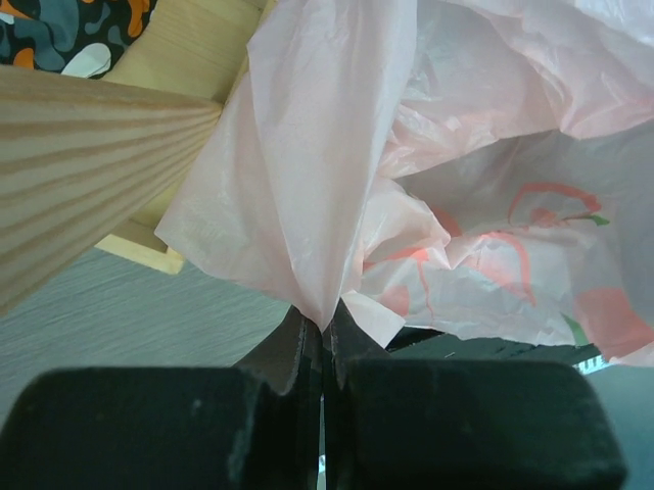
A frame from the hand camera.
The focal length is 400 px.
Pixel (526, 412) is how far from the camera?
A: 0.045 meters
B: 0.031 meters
B

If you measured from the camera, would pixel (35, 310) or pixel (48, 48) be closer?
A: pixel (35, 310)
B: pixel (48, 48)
B

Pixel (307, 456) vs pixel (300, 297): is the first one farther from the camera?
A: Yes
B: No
B

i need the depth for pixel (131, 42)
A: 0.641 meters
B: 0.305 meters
B

